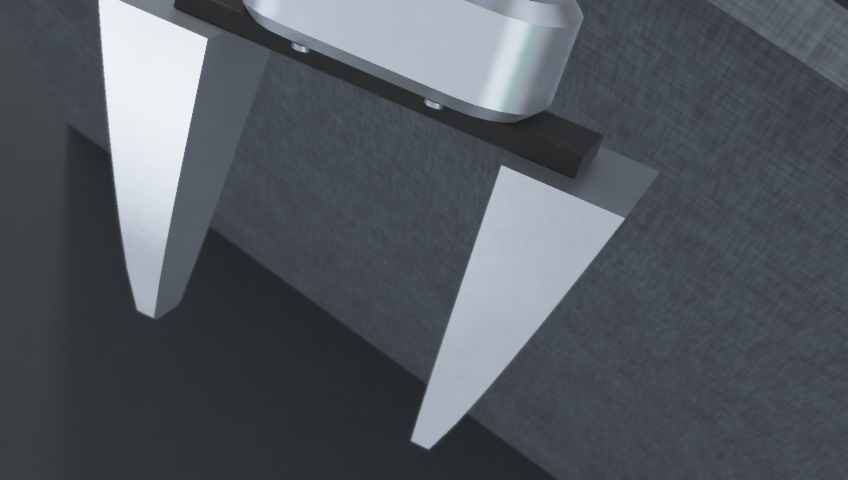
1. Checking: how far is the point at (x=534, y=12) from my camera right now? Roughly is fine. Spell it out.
thirty-two centimetres
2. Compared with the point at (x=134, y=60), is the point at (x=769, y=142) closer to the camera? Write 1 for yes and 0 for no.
0
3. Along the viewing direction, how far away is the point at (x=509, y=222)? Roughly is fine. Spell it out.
thirty-three centimetres
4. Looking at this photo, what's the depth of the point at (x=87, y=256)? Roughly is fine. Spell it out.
one hundred twenty-two centimetres
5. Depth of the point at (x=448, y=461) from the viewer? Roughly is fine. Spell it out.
one hundred eighteen centimetres
